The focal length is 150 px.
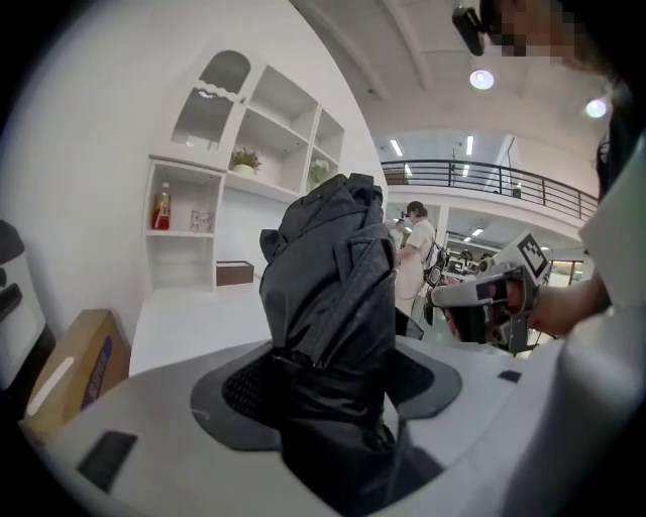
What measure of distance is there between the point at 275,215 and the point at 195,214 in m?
0.536

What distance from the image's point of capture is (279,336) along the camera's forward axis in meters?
0.083

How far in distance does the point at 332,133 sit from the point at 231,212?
93.8 cm

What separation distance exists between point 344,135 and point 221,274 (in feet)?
4.012

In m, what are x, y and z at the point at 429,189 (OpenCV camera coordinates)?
(2.554, -1.740, 3.104)

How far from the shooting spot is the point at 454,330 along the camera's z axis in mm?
162

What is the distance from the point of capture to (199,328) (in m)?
0.350

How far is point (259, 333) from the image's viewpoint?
0.409m

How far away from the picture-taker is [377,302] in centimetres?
7.5

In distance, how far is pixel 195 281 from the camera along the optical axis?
62.7 centimetres

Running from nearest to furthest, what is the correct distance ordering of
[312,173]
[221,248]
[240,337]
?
[240,337] → [221,248] → [312,173]

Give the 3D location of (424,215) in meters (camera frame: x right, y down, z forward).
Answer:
(1.121, -0.505, 1.506)

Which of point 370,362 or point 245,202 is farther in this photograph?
point 245,202

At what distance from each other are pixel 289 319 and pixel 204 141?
700mm

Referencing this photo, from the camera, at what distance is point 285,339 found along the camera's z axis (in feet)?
0.264

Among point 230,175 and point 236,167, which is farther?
point 236,167

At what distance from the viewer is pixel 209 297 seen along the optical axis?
529 millimetres
